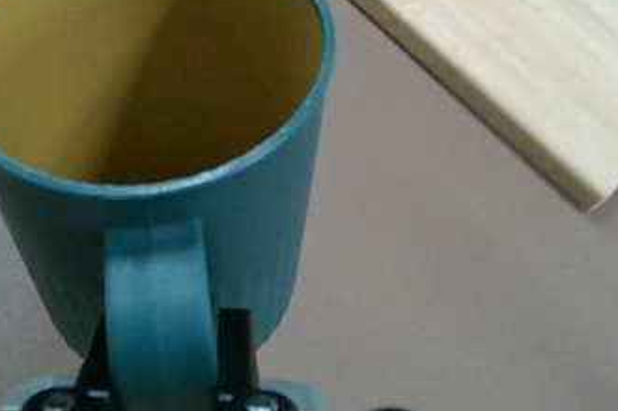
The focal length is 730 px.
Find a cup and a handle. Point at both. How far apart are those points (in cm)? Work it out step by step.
Cup: at (139, 68), depth ≈ 21.1 cm
Handle: at (161, 325), depth ≈ 12.3 cm
Offset across the image ≈ 5.0 cm
Depth offset = 21.1 - 12.3 = 8.8 cm
Total distance = √(offset across the image² + depth offset²) = √(5.0² + 8.8²) = 10.1 cm
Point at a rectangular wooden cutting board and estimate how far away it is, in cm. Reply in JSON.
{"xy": [566, 32], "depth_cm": 43.7}
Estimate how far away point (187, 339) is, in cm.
12.3
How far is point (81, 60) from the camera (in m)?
0.199
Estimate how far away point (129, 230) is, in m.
0.133
